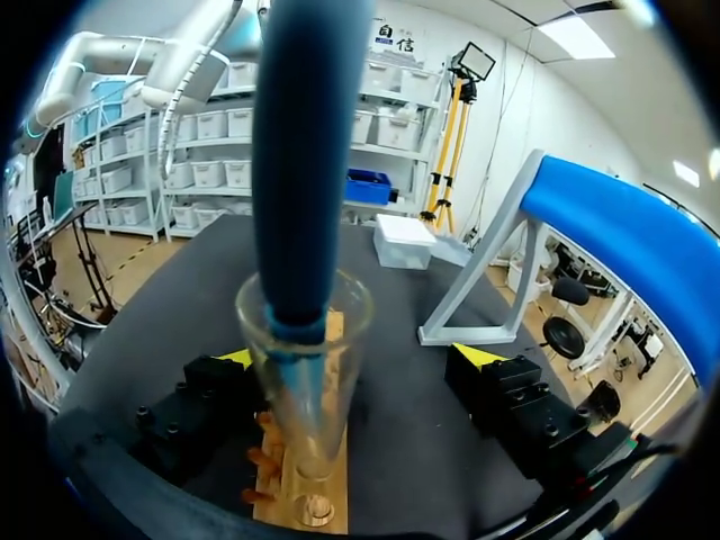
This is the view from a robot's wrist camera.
What's the distance from my viewpoint to the surface at [191, 351]?
[a] 33 cm [b] 22 cm
b

How far off is the surface at [494, 281] from whoever took this picture?
[a] 208 cm [b] 443 cm
a

Can you tell me which is farther away, the surface at [188, 212] or the surface at [460, 187]?
[a] the surface at [188, 212] [b] the surface at [460, 187]
b

So is the surface at [507, 291] further from the camera than 270 cm, would you say?
[a] Yes [b] No
b

What depth does the camera see the surface at [498, 84] at?
[a] 164 cm [b] 357 cm [c] 75 cm [d] 35 cm
a

Give the depth of the surface at [228, 326] relative to the camera.
[a] 54 cm [b] 27 cm [c] 110 cm
b

Kindly provide the distance between the surface at [188, 212] and the surface at [460, 187].
[a] 519 cm [b] 266 cm
b

